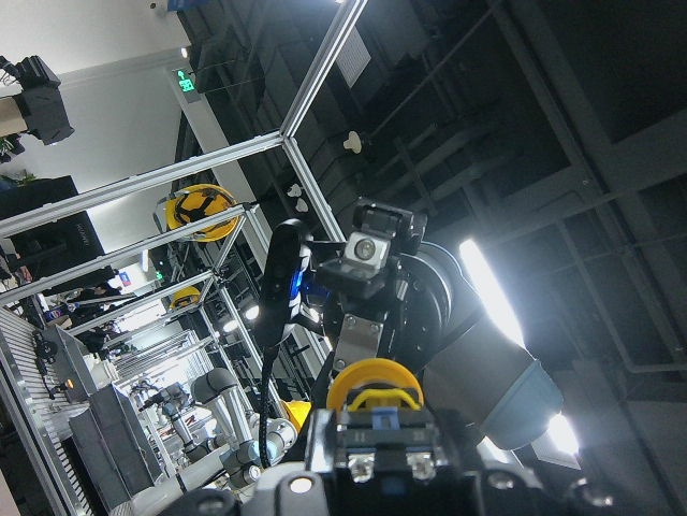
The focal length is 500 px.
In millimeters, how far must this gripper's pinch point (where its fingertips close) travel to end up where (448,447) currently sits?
44

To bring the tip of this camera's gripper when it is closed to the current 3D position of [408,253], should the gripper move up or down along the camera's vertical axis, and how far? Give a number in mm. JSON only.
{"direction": "up", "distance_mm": 61}

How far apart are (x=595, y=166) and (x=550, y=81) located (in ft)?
1.627

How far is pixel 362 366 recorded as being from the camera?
0.190 metres

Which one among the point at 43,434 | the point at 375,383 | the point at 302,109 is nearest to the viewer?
the point at 375,383

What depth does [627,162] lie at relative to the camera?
94.28 inches

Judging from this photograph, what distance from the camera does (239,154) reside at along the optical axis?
1.256 metres

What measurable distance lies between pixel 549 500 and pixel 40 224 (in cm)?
124.2

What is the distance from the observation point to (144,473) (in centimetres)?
158.1

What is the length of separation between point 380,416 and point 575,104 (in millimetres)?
2753

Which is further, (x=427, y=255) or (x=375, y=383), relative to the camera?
(x=427, y=255)

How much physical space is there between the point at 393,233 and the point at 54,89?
1932 mm

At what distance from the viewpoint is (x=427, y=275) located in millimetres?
304

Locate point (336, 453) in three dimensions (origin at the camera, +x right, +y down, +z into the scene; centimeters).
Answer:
(-0.2, 4.7, 12.1)

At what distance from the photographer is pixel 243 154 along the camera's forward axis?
1.258m

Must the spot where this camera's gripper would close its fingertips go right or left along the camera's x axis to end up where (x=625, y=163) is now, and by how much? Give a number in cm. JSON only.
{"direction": "right", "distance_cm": 133.8}

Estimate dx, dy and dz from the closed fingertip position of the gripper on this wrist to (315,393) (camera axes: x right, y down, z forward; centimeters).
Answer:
(-2.9, 1.1, 9.6)

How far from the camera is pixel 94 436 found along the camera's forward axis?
61.94 inches

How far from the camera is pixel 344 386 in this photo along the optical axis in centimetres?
18.8

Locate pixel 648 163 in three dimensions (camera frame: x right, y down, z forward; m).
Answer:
(1.412, -0.448, 2.318)

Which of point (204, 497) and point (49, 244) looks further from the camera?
point (49, 244)

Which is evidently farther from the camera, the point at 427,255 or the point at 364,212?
the point at 427,255

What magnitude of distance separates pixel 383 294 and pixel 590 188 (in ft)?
8.755

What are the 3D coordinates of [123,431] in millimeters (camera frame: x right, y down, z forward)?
(-716, 552, 1601)

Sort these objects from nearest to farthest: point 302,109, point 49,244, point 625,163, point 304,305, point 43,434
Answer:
point 304,305, point 302,109, point 43,434, point 49,244, point 625,163

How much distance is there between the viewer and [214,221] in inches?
67.09

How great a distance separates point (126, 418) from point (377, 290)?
1.653m
